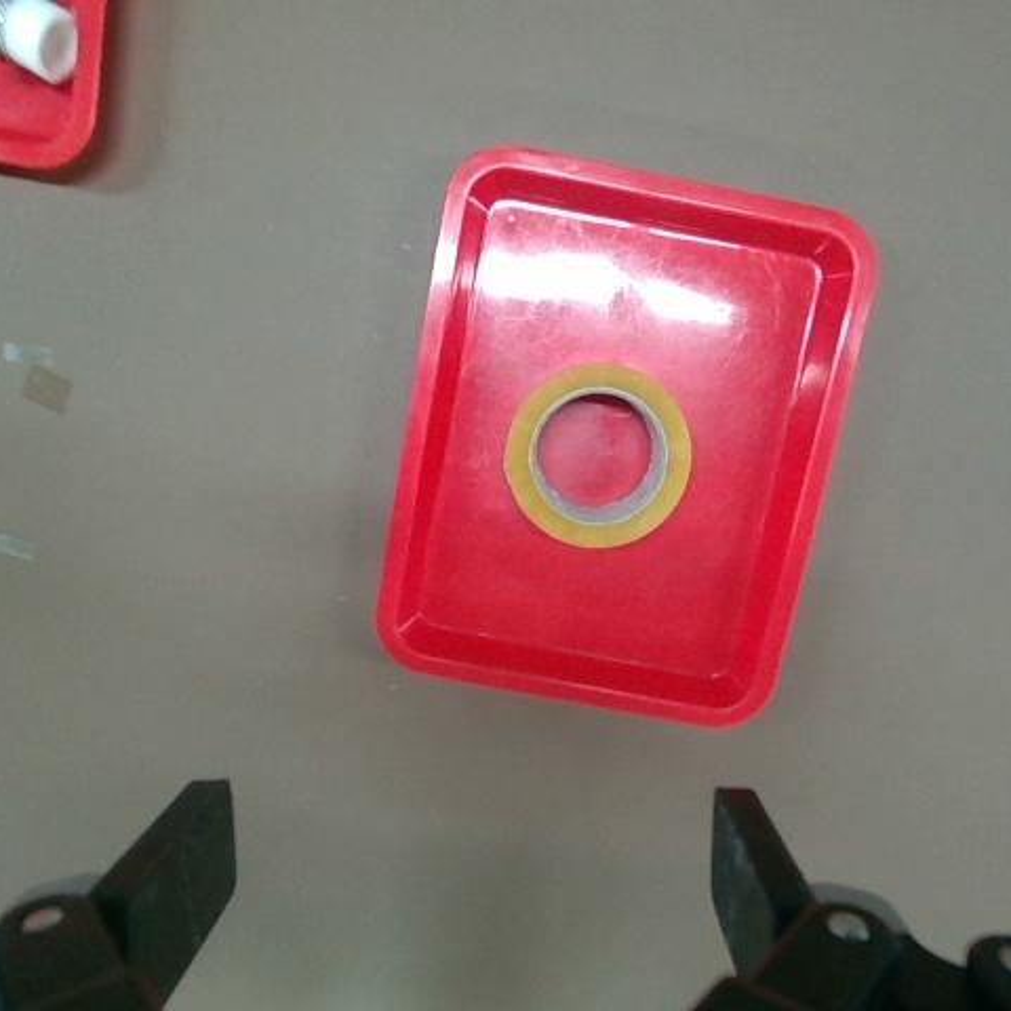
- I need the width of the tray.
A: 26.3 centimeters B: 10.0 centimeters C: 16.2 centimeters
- A
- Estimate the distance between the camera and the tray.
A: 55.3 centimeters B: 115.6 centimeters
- A
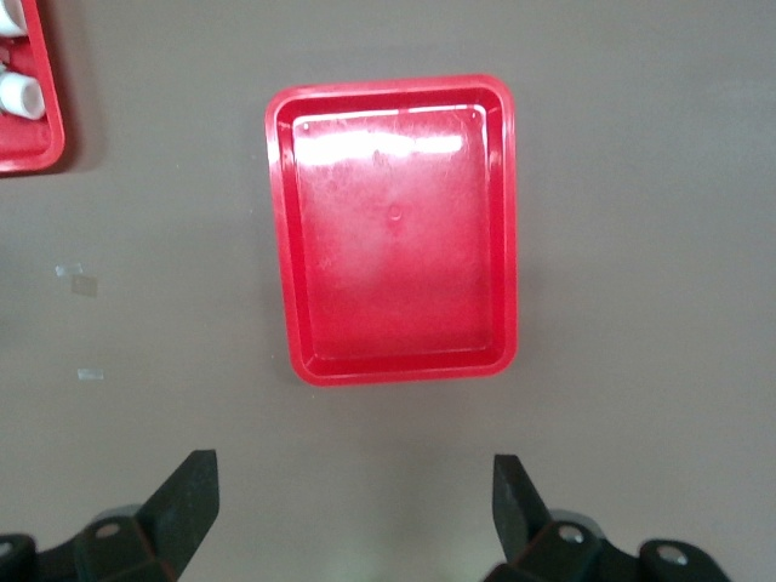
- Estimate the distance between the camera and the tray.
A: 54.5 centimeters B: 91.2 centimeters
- A
